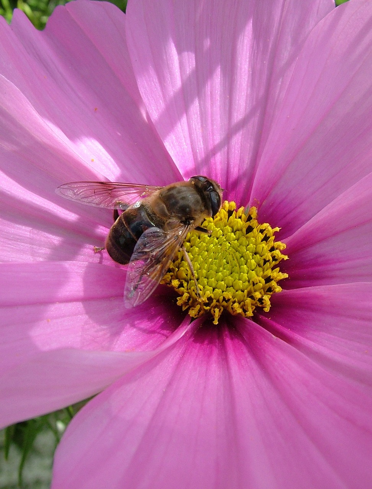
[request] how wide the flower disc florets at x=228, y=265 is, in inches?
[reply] 0.5in
